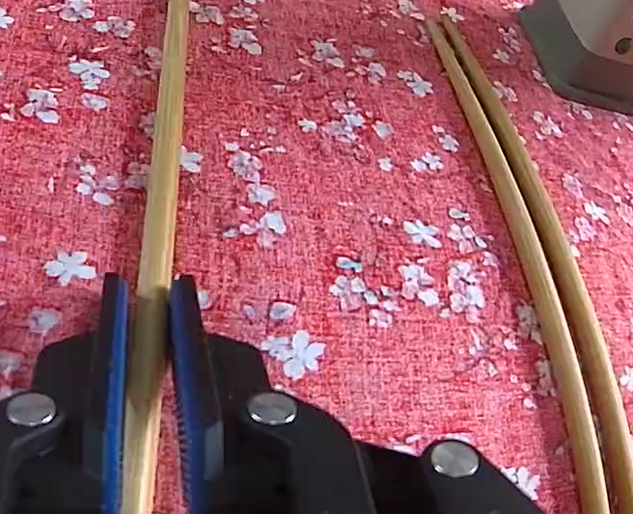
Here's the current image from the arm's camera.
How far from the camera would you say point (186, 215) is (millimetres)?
About 144 millimetres

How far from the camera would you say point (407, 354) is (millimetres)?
About 145 millimetres

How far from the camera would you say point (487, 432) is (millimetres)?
About 141 millimetres

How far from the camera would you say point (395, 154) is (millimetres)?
About 177 millimetres

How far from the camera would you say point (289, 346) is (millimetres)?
About 136 millimetres

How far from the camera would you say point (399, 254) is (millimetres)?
About 159 millimetres

